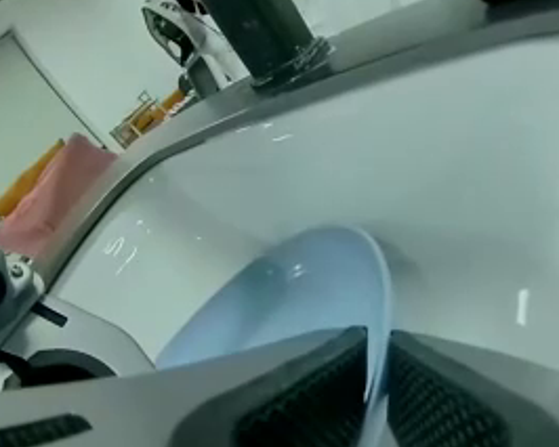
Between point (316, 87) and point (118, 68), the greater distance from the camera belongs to point (118, 68).
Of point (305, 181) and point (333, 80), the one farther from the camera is point (305, 181).
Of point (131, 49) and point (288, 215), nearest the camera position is point (288, 215).
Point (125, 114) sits 425.7 centimetres from the camera.
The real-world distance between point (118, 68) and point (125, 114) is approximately 63.1 centimetres.
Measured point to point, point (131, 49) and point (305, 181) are 462.8 centimetres apart.
